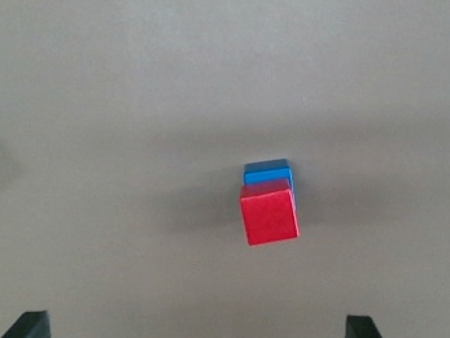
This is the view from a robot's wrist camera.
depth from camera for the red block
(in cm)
47.4 cm
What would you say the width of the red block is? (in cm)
4.9 cm
